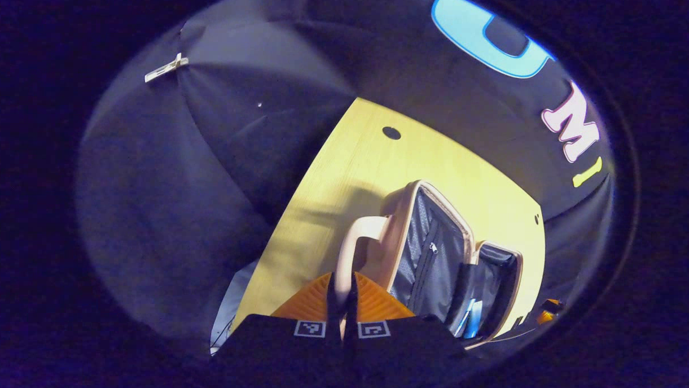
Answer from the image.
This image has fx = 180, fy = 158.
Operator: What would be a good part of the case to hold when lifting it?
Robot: Its curved handle.
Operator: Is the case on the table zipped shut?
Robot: No, the case is open.
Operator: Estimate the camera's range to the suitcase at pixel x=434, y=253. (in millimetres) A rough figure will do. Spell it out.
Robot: Two hundred thirty millimetres.
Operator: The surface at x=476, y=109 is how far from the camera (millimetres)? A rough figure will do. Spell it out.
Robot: Three hundred forty-four millimetres.
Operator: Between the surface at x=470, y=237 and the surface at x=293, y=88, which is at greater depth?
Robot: The surface at x=293, y=88.
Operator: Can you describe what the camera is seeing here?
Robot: A gripper with orange fingers is reaching over a light wooden table toward an open case with a dark lining. Dark fabric hangs behind the table, with some large colourful letters on it.
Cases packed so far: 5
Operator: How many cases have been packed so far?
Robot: So far, 5 cases have been packed.
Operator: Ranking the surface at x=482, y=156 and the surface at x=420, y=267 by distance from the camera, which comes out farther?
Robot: The surface at x=482, y=156.
